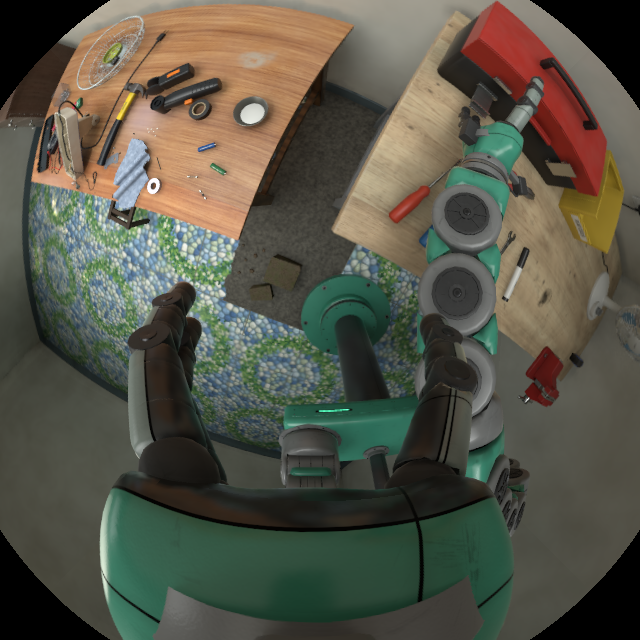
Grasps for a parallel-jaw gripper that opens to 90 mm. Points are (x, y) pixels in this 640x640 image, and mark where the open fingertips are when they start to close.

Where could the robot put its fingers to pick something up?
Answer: [[231, 111], [254, 127]]

